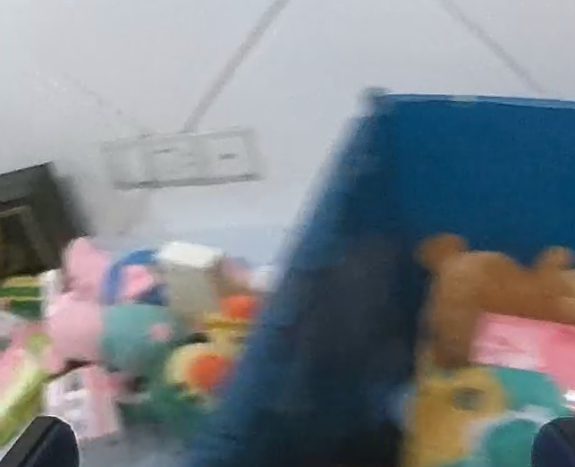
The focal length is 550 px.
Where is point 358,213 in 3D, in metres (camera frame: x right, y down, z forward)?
(0.049, -0.014, 0.384)

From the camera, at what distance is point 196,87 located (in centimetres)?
75.9

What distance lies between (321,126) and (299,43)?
123mm

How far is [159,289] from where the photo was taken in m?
0.674

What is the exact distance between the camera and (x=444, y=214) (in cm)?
53.4

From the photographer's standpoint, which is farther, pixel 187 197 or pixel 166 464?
pixel 187 197

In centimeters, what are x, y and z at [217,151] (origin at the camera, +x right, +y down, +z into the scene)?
(-10.3, -12.1, 80.9)

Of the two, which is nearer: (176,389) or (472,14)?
(176,389)

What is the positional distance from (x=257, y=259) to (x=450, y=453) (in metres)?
0.549

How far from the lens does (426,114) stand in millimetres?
491

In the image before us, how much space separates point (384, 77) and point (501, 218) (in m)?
0.279

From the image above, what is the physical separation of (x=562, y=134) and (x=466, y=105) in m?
0.094

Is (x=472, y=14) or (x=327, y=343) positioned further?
(x=472, y=14)

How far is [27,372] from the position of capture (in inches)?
24.55

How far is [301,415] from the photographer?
0.882 feet

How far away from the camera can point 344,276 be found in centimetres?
34.7

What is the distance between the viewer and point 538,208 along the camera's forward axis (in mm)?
496

